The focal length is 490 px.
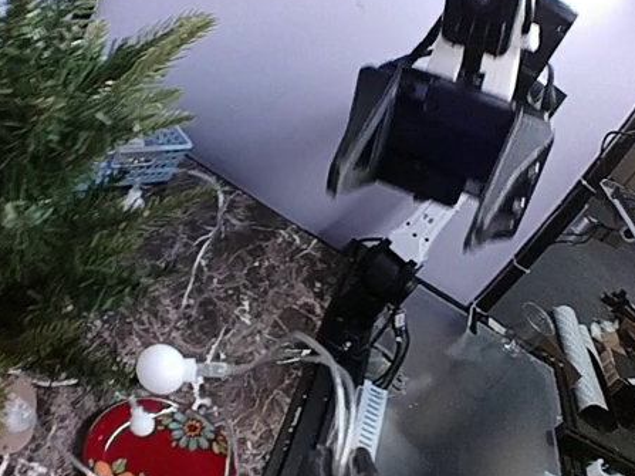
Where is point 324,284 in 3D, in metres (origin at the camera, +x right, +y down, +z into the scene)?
(0.012, 0.077, 0.802)

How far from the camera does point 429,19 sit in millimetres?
736

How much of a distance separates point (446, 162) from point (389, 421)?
480 mm

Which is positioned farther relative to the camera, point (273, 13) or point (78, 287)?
point (273, 13)

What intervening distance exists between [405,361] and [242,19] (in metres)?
0.653

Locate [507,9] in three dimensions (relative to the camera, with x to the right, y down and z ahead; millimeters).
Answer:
(85, -101, 188)

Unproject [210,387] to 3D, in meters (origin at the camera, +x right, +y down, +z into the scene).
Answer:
(-0.123, 0.173, 0.540)

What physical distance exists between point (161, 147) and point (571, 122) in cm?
67.3

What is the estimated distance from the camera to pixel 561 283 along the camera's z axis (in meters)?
3.812

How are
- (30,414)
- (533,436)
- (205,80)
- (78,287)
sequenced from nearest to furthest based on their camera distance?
(78,287), (30,414), (533,436), (205,80)

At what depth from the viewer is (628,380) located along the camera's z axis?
286.0 centimetres

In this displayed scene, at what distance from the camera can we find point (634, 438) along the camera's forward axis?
2421 mm

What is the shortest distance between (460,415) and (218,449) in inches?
16.25

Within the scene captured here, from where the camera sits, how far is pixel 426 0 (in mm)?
722

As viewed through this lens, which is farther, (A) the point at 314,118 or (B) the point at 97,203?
(A) the point at 314,118

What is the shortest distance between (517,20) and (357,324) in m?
0.594

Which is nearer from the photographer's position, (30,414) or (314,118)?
(30,414)

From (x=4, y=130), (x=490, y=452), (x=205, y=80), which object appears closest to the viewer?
(x=4, y=130)

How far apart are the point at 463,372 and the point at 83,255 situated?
73.4cm

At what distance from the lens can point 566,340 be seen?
2.941 metres

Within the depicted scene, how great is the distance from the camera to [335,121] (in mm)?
861

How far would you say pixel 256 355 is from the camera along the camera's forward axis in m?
0.612

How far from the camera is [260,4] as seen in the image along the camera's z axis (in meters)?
0.791
